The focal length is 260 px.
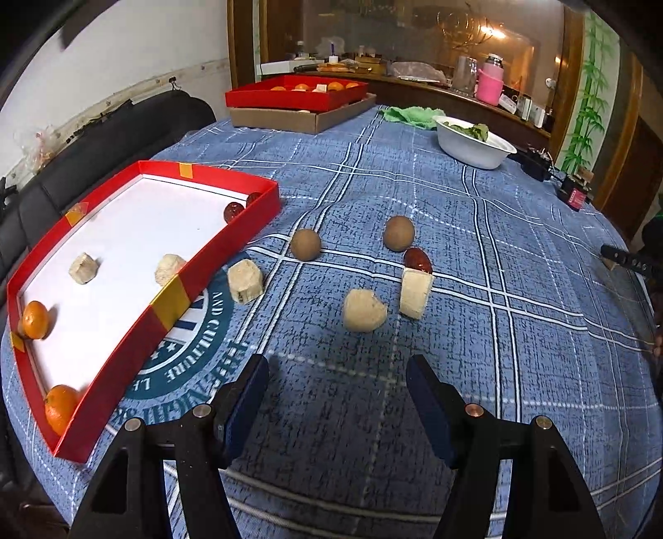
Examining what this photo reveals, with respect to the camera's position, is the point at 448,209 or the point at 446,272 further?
the point at 448,209

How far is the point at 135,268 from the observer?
16.0 centimetres

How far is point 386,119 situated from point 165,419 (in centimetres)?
58.6

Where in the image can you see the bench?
[76,152]

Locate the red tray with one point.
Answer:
(124,332)

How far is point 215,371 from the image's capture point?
0.409ft

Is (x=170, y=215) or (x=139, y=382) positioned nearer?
(x=139, y=382)

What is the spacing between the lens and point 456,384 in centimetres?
12.3

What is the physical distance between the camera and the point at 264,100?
14.18 inches

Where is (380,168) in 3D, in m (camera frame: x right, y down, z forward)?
(0.056, -0.150, 0.275)

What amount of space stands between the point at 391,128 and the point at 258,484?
1.724 feet

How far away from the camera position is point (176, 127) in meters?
0.835

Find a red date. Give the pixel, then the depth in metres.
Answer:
[417, 259], 0.162 metres

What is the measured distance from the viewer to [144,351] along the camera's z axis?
0.391 ft

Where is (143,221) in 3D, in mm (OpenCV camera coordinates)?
(-193, -74, 199)

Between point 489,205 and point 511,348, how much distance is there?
188 mm

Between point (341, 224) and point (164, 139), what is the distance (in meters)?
1.185

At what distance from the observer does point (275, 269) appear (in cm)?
17.0

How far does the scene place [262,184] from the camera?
0.201 m

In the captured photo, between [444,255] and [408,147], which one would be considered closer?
[444,255]
